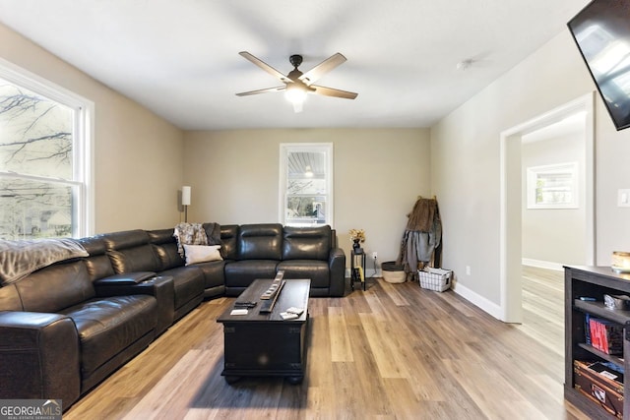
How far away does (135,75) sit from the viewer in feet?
9.42

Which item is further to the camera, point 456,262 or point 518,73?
point 456,262

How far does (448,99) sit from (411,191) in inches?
67.5

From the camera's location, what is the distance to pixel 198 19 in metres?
2.01

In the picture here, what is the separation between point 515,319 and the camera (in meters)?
2.80

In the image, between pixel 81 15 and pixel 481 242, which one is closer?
pixel 81 15

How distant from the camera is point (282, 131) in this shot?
4871 mm

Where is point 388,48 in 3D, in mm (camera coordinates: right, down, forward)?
(658, -1448, 2387)

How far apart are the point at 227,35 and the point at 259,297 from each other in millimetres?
2211

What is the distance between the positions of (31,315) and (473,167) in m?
4.32

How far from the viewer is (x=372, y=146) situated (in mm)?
4859

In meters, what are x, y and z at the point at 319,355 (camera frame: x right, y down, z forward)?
(0.04, 1.20, 2.19)

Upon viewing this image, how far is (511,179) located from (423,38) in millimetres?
1733

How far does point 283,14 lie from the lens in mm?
1954

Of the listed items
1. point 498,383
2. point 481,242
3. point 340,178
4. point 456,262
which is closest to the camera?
point 498,383

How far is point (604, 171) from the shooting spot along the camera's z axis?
1.83 metres

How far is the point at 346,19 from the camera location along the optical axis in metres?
2.01

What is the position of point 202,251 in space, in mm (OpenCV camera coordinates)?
(-1629, 598, 3848)

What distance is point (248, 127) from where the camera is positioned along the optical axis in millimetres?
4777

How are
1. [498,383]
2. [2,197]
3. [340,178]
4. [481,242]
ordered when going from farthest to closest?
[340,178]
[481,242]
[2,197]
[498,383]

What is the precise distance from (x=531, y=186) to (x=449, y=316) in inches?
173

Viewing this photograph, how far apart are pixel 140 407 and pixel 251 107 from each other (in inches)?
136

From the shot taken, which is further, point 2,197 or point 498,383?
point 2,197
